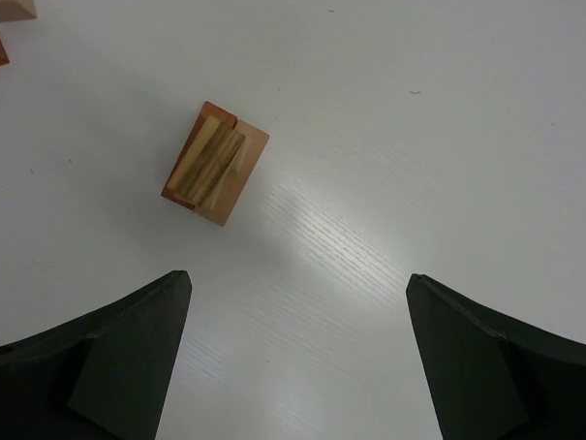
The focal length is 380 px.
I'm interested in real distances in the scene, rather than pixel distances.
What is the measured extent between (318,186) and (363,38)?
5.55 inches

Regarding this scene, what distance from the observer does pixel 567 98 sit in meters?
0.371

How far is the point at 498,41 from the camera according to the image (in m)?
0.360

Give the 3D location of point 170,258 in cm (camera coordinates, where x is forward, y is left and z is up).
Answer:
(34.2, 10.9, -3.4)

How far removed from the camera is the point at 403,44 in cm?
35.1

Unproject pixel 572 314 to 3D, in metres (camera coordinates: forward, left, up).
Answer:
(0.388, -0.295, -0.100)

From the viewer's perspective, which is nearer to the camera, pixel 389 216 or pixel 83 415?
pixel 83 415

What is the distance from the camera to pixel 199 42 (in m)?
0.332

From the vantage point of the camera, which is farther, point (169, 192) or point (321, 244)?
point (321, 244)

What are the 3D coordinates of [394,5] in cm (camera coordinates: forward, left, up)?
(34.8, -9.3, 19.7)

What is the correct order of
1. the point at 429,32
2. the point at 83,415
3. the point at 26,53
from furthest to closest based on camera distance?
the point at 429,32, the point at 26,53, the point at 83,415

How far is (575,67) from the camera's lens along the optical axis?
0.370m

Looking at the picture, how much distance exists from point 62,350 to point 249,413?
32.7cm

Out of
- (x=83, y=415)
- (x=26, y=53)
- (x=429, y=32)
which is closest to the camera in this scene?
(x=83, y=415)

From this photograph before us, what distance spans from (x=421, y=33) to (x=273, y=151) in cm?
17.7

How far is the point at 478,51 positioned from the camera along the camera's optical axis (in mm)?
359

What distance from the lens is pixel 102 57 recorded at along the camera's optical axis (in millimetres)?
325

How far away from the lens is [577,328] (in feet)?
1.278

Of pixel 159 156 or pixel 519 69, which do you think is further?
pixel 519 69

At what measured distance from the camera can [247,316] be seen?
1.158ft

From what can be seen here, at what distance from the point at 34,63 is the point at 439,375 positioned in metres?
0.376

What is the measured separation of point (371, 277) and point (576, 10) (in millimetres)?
330

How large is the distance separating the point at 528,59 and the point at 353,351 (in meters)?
0.331
